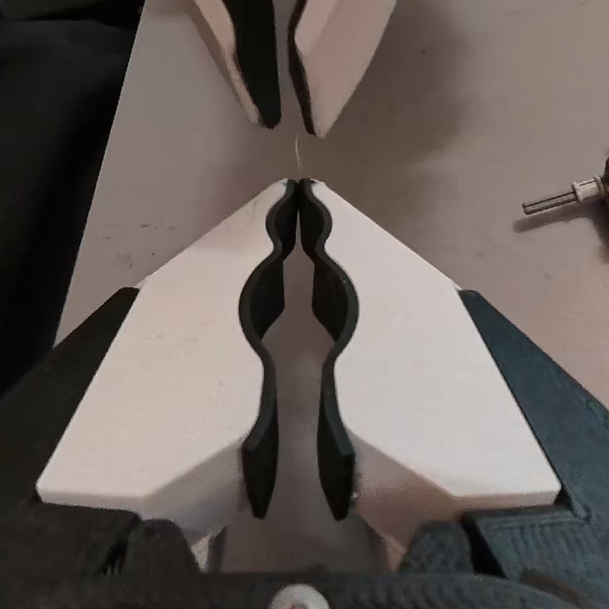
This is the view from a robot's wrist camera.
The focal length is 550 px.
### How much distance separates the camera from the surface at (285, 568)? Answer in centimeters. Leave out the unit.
19.2

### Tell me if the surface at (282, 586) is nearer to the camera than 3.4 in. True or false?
True.

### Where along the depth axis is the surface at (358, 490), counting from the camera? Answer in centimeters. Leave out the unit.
7.7

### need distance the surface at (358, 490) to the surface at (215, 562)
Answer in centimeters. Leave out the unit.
14.4

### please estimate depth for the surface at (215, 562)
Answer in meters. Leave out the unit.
0.201

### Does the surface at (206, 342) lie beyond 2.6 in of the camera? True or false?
True.

